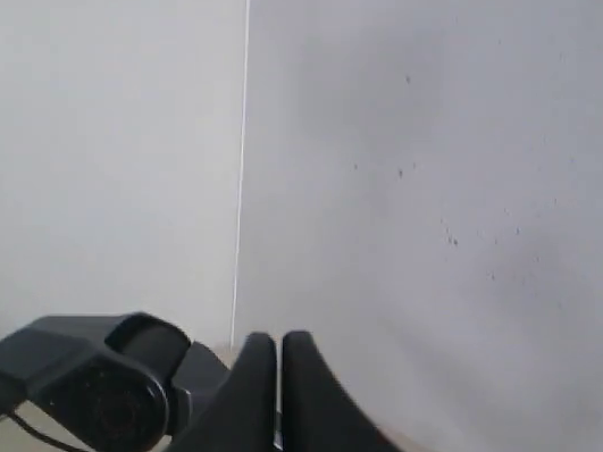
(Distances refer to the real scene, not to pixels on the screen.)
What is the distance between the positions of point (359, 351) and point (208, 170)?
1.556 ft

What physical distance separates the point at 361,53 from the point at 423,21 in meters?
0.124

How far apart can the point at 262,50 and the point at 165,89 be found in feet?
0.722

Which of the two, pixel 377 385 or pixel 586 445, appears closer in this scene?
pixel 586 445

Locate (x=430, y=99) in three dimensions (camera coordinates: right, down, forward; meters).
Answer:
(0.198, -0.194, 0.864)

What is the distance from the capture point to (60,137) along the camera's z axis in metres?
0.949

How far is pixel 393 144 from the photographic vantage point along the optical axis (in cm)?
91.6

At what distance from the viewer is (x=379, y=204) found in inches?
36.94

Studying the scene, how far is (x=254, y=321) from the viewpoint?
3.910 ft

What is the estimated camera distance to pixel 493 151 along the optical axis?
0.794 metres

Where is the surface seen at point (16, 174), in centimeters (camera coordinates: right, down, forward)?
(-46.8, -8.5, 91.1)

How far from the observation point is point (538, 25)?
745mm

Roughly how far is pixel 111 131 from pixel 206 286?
0.376 meters

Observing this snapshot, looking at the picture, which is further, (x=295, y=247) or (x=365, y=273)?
(x=295, y=247)

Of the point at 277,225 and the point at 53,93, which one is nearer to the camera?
the point at 53,93

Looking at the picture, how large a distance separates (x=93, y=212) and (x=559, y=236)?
75.6 centimetres

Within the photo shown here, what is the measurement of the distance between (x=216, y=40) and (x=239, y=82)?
0.314 ft

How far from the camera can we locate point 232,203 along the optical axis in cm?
120.0

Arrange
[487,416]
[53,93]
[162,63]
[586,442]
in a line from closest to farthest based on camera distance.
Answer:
1. [586,442]
2. [487,416]
3. [53,93]
4. [162,63]

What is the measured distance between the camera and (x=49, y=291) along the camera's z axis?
3.177 ft

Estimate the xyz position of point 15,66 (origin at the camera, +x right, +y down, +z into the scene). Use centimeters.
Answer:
(-45.8, -25.5, 88.7)

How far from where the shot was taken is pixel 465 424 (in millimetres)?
838

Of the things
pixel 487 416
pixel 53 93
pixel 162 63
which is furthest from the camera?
pixel 162 63
